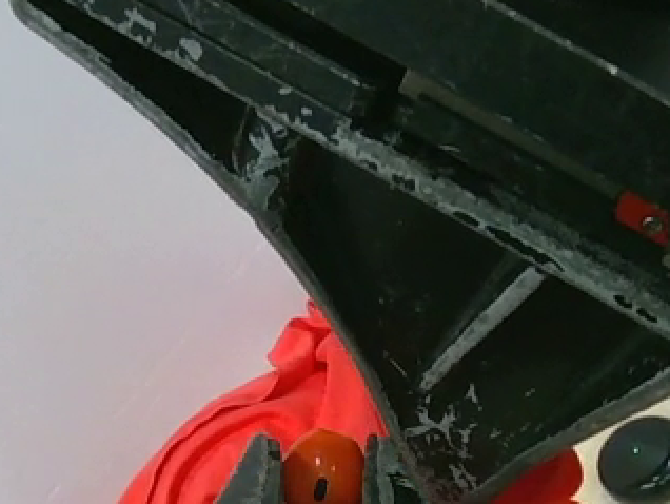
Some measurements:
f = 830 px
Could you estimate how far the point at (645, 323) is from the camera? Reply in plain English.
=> The point at (645, 323) sits 9.8cm from the camera.
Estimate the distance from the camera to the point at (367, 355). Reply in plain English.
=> Seen from the camera, the point at (367, 355) lies at a depth of 13.8cm.
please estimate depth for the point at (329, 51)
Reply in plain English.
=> In camera coordinates, the point at (329, 51) has a depth of 9.6cm.
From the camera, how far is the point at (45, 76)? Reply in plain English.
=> Seen from the camera, the point at (45, 76) lies at a depth of 63.8cm.
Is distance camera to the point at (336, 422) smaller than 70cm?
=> Yes.
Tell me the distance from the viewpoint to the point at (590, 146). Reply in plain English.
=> Along the camera's viewing axis, the point at (590, 146) is 8.4cm out.
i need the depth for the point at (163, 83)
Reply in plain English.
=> The point at (163, 83) has a depth from the camera of 11.0cm.
